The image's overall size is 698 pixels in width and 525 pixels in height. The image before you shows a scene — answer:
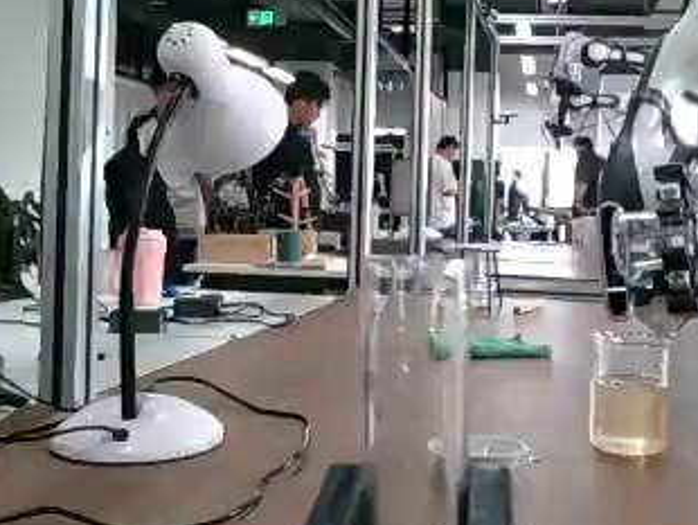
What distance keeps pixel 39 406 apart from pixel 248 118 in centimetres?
33.6

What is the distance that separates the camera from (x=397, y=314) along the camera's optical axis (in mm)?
143

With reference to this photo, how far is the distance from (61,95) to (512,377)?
600mm

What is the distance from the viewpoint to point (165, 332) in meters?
1.461

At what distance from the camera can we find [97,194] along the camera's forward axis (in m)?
0.877

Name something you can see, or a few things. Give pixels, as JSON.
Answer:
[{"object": "clear glass tube", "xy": [419, 399]}]

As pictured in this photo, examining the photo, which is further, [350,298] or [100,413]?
[350,298]

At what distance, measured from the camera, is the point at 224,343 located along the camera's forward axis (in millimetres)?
1288

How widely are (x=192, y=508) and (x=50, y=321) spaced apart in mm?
325

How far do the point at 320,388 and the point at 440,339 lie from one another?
864 mm

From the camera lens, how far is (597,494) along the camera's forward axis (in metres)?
0.628

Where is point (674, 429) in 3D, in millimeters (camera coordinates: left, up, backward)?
(-316, -163, -821)

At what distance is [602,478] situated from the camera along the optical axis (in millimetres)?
671

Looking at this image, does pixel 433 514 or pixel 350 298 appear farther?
pixel 350 298

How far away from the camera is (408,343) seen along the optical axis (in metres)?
0.142

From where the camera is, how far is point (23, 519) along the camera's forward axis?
0.593 m

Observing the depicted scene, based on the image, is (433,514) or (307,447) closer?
(433,514)

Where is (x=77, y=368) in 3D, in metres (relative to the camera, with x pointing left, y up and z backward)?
(0.251, -0.099, -0.867)
